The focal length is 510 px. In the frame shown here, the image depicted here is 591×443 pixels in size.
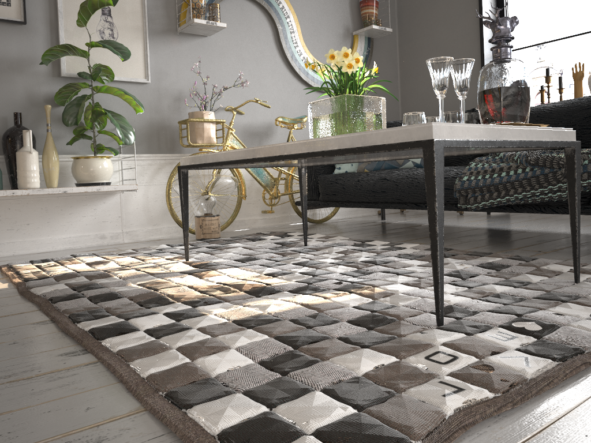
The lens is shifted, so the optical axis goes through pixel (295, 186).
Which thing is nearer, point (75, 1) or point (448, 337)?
point (448, 337)

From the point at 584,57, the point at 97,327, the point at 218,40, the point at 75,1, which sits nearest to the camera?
the point at 97,327

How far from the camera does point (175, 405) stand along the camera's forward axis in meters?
0.86

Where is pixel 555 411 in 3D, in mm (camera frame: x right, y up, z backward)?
(414, -359, -814)

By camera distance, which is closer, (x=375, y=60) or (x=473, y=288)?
(x=473, y=288)

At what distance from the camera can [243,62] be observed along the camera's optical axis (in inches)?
159

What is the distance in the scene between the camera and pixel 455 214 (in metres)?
4.51

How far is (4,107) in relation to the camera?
3048 millimetres

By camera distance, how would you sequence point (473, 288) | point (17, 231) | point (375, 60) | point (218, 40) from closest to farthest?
point (473, 288), point (17, 231), point (218, 40), point (375, 60)

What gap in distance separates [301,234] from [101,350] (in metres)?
2.17

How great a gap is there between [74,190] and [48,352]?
6.39 ft

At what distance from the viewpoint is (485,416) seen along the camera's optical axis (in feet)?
2.57

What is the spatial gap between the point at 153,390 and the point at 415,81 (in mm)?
4484

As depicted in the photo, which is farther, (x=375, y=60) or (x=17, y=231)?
(x=375, y=60)

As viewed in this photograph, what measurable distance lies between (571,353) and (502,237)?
6.41 feet

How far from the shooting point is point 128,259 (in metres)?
2.53

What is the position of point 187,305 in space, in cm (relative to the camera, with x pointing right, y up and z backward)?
(-32, -36, -154)

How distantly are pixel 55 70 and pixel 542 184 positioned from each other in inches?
113

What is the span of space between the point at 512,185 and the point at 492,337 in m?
1.38

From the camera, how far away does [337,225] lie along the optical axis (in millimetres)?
3987

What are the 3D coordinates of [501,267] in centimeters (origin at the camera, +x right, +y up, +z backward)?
(78, -31, -194)

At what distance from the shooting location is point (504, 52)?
1.64 m

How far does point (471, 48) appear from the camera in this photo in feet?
14.6
